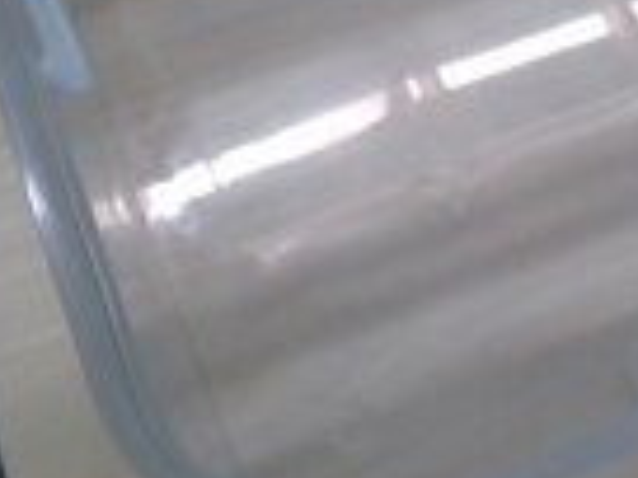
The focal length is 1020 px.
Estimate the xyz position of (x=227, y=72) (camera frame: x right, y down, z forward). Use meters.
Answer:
(-0.023, -0.043, 0.267)

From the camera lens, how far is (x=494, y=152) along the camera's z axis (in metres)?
0.26

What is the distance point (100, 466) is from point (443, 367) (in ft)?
0.27

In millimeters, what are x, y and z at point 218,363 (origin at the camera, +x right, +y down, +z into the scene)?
(-23, 29, 241)

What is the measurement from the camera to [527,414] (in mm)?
233

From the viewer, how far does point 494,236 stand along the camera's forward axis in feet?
0.81

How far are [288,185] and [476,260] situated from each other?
0.165 ft

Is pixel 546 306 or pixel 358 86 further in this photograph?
pixel 358 86

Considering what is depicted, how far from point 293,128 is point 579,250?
7.8 centimetres

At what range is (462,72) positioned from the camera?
0.868 ft

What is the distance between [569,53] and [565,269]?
0.196 ft

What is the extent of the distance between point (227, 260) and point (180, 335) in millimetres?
21

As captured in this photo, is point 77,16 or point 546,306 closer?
point 546,306

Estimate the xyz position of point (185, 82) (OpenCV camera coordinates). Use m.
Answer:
(-0.034, -0.040, 0.267)

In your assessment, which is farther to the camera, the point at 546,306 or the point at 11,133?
the point at 11,133

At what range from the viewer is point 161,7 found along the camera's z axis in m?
0.28

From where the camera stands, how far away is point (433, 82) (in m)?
0.26

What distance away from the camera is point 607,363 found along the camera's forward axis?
0.24m

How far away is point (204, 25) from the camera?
0.27 m

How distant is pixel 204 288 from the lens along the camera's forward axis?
248 mm

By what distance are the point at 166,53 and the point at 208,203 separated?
0.145 ft
